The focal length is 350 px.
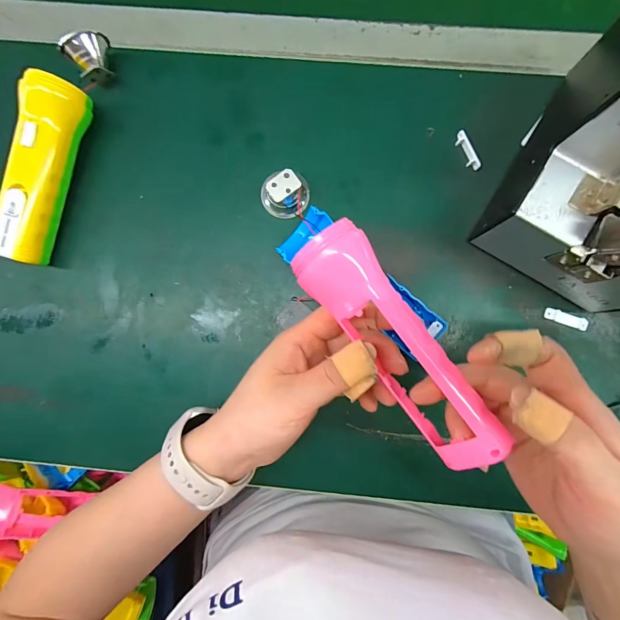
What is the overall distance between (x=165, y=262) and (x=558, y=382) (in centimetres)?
30.8

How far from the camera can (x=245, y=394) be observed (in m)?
0.222

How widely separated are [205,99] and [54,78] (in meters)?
0.120

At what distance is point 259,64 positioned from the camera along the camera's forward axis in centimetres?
33.7

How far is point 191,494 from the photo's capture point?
22.9 centimetres

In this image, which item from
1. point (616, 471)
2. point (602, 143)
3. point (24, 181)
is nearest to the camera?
point (616, 471)

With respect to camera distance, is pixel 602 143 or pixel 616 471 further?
pixel 602 143

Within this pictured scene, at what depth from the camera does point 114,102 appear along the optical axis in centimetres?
33.0

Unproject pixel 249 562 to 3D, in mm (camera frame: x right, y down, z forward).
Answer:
(-33, 135, 190)

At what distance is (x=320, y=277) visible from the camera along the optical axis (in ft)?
0.668

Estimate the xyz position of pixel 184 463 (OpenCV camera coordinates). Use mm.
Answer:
(-82, 100, 231)

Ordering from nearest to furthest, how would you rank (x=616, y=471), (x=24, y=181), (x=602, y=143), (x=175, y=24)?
(x=616, y=471) < (x=602, y=143) < (x=24, y=181) < (x=175, y=24)

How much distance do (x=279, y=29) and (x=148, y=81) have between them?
0.133 meters

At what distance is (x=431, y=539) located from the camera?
0.267 metres

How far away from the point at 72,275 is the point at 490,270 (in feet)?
1.261

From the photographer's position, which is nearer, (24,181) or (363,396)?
(363,396)

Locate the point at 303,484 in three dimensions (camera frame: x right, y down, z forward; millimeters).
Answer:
(-6, 165, 334)

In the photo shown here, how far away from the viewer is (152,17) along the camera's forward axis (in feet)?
1.117

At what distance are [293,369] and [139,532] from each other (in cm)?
16.0

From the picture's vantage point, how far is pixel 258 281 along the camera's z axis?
0.326m

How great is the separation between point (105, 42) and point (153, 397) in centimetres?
32.4

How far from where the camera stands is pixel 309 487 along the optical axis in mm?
334

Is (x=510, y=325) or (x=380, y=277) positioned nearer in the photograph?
(x=380, y=277)
